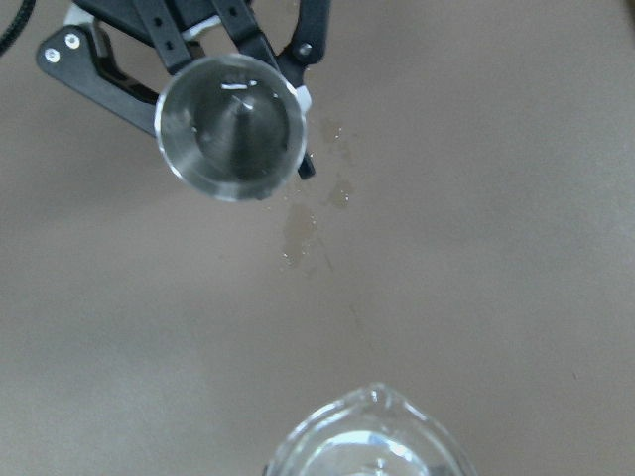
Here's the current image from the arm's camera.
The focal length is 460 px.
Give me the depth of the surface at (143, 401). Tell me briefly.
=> The distance from the camera to the surface at (143, 401) is 39.0cm.
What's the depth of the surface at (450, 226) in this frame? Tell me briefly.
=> Along the camera's viewing axis, the surface at (450, 226) is 35.8cm out.
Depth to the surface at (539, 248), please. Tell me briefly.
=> From the viewpoint of this photo, the surface at (539, 248) is 35.2cm away.
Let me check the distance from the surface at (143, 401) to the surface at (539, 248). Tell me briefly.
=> A straight line from the surface at (143, 401) to the surface at (539, 248) would be 34.7cm long.
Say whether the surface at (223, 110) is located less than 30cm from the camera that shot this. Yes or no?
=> yes
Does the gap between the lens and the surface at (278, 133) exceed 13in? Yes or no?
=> no
